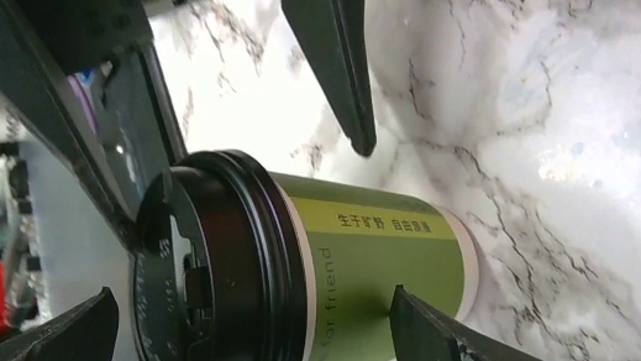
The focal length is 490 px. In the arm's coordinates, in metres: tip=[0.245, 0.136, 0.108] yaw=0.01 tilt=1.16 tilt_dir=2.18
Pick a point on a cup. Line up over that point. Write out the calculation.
Cup: pixel (266, 275)
Going straight down, the gripper lands at: (251, 307)
Error right in the picture ≈ 0.023 m
Error up in the picture ≈ 0.012 m
Picture right, in the arm's axes = (cos(yaw), sin(yaw)) = (cos(0.01), sin(0.01)) = (1.000, 0.010)
Picture up, in the arm's axes = (-sin(yaw), cos(yaw)) = (-0.010, 1.000)
Move = error right × picture right + error up × picture up = 0.023 × (1.000, 0.010) + 0.012 × (-0.010, 1.000) = (0.023, 0.012) m
Target = tip + move = (0.245, 0.136) + (0.023, 0.012) = (0.268, 0.148) m
Distance to move = √(0.023² + 0.012²) = 0.026 m
Lined up before the move (within 0.02 m)? 0.026 ≥ 0.02, so no
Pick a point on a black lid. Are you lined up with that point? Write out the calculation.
Black lid: pixel (220, 287)
Going straight down, the gripper lands at: (251, 307)
Error right in the picture ≈ 0.019 m, after correcting for the viewing angle (in raw pixels, the point is left of the landing spot)
Error up in the picture ≈ 0.009 m
Picture right, in the arm's axes = (cos(yaw), sin(yaw)) = (cos(0.01), sin(0.01)) = (1.000, 0.010)
Picture up, in the arm's axes = (-sin(yaw), cos(yaw)) = (-0.010, 1.000)
Move = error right × picture right + error up × picture up = 0.019 × (1.000, 0.010) + 0.009 × (-0.010, 1.000) = (0.019, 0.009) m
Target = tip + move = (0.245, 0.136) + (0.019, 0.009) = (0.264, 0.145) m
Distance to move = √(0.019² + 0.009²) = 0.021 m
Lined up (within 0.02 m)? 0.021 ≥ 0.02, so no
